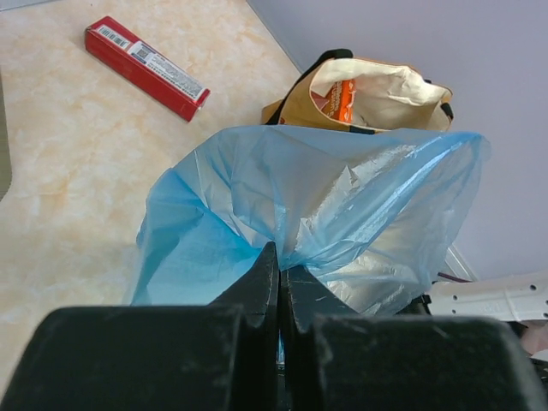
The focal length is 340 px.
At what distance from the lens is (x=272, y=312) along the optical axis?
7.6 cm

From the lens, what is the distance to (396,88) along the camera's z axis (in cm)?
50.9

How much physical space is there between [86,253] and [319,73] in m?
0.376

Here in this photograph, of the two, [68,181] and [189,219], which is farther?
[68,181]

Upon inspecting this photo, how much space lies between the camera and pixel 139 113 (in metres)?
0.524

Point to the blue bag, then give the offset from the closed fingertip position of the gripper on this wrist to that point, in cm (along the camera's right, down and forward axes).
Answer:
(342,197), offset (2.4, -2.2, -2.1)

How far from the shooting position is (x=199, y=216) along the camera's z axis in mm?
185

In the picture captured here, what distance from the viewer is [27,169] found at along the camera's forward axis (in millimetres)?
423

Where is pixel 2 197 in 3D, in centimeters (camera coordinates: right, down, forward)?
(-33.2, -1.0, 39.7)

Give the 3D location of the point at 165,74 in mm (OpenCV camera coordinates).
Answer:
(-173, -201, 511)

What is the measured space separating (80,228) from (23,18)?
0.316 metres

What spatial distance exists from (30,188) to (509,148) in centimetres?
79.4

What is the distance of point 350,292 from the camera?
0.516 ft

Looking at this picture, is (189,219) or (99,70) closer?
(189,219)

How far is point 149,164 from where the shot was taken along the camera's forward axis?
509mm

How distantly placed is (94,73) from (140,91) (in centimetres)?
6.8

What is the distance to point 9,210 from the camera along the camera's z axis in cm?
40.2

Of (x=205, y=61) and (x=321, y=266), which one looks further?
(x=205, y=61)
